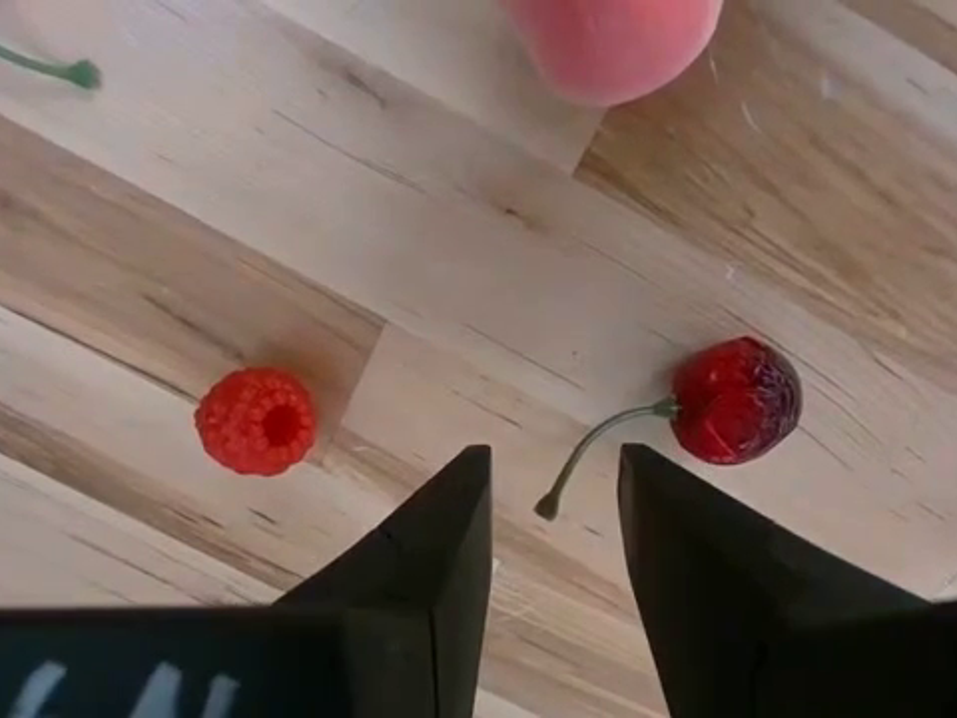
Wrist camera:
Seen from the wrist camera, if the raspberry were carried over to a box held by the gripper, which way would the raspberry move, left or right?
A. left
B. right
B

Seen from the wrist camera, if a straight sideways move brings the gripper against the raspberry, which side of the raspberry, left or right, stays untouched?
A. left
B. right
A

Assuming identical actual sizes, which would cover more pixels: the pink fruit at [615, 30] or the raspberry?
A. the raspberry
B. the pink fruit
B

